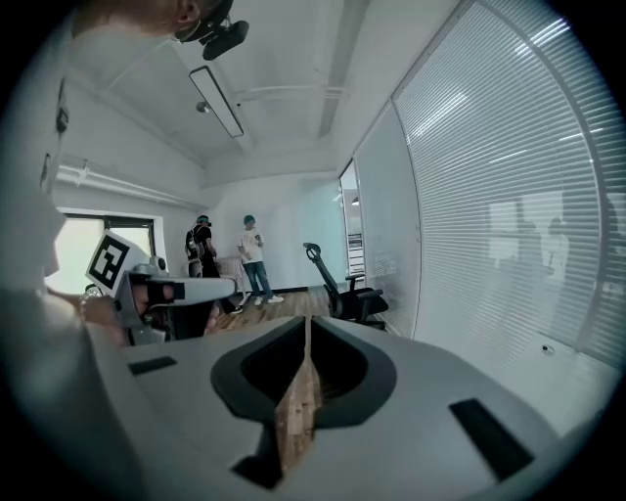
> Give me the range from the camera to the spot at pixel (423, 334). Tell me briefly.
0.96 metres.
> Quick one: depth of the spot at pixel (278, 294)? Tell me briefly.
Depth: 3.10 metres.
> How far into the scene is the spot at pixel (317, 202), counting from the camera? Tell me briefly.
Roughly 3.03 metres from the viewpoint.
> How far into the scene is the spot at pixel (277, 130), counting from the camera? Tell me briefly.
Looks like 2.66 metres.
> What is the distance between the camera and the spot at pixel (294, 269)? Tell me briefly.
I'd estimate 3.08 metres.
> Estimate the real-world distance between the spot at pixel (277, 130) and the spot at pixel (423, 334). Tell me briefly.
4.04 metres
> Between the spot at pixel (264, 312) and the spot at pixel (294, 269), what's the distance? Tell me briefly.
They're about 1.08 metres apart.
> Report the depth difference of the spot at pixel (242, 214) with respect to the spot at pixel (264, 312). Tell me briefly.
Approximately 0.60 metres.
